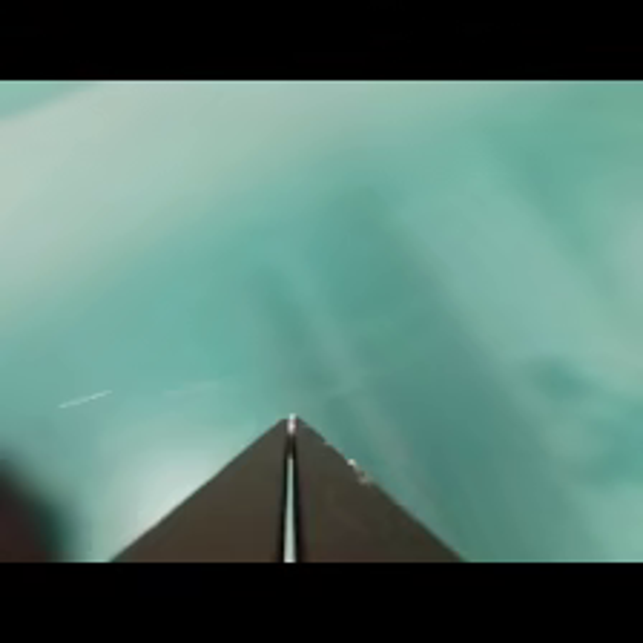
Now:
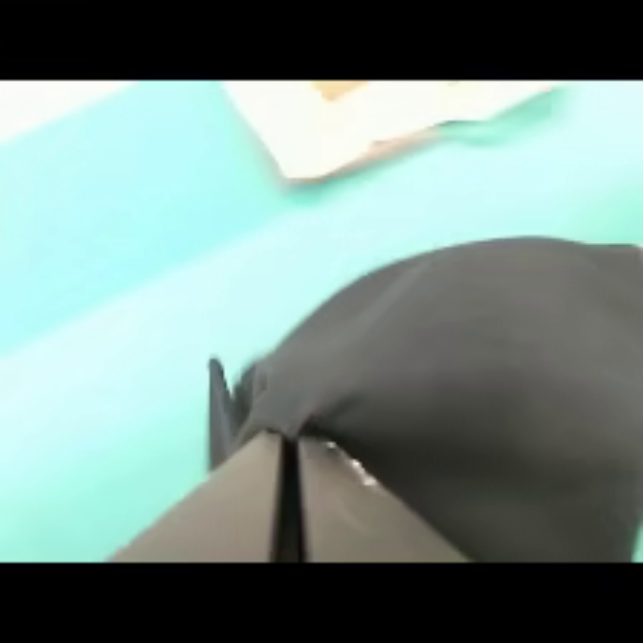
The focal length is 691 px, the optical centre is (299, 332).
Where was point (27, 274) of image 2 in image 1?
out of view
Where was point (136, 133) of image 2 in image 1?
out of view
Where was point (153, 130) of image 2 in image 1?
out of view
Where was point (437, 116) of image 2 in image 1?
out of view
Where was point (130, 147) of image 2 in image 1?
out of view
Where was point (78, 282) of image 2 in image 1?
out of view
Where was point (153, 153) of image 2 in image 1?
out of view
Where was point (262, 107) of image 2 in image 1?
out of view
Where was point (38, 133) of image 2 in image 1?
out of view
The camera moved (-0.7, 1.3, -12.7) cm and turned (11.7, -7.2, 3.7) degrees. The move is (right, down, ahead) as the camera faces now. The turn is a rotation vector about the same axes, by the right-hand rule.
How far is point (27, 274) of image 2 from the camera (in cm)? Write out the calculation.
Match in image 1: out of view, so can't triangulate
Depth ≈ 71.8 cm
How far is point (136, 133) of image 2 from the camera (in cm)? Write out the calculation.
Match in image 1: out of view, so can't triangulate
Depth ≈ 79.9 cm
